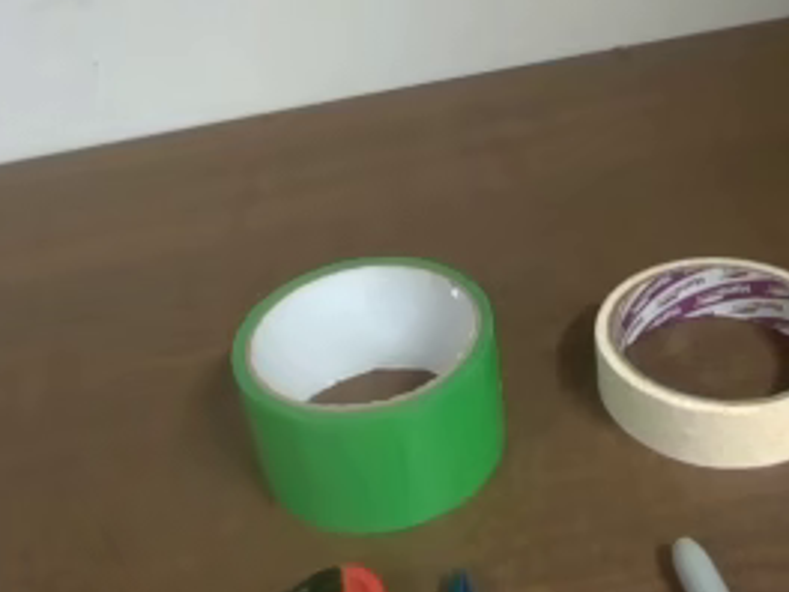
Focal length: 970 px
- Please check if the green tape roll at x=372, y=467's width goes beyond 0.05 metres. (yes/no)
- Yes
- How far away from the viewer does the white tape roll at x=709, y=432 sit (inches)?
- Around 12.7 inches.
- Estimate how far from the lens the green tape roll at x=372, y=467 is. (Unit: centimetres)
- That's 30.6 centimetres.
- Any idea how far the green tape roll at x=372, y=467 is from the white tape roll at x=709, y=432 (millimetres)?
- I'd say 112 millimetres.
